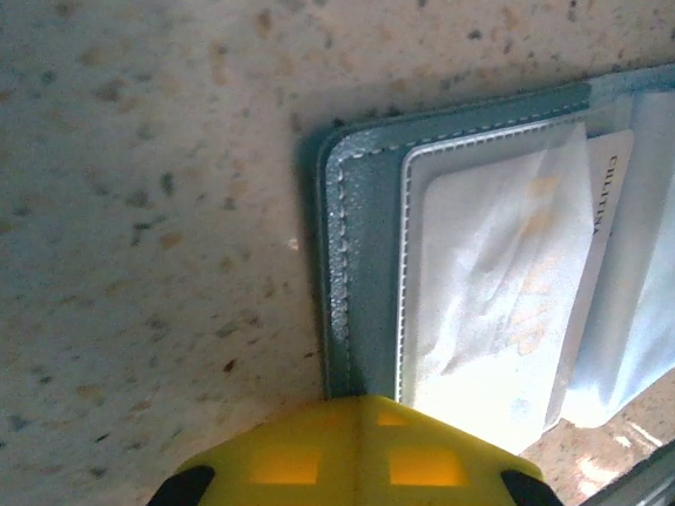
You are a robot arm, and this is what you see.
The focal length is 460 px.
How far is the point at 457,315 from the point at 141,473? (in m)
Approx. 0.061 m
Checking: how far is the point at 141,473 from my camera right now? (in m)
Approx. 0.075 m
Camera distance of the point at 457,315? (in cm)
Approx. 8.7 cm
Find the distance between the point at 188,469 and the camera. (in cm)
Approx. 6.4 cm
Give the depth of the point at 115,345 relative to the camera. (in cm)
Approx. 6.4 cm
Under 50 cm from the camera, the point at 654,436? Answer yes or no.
Yes
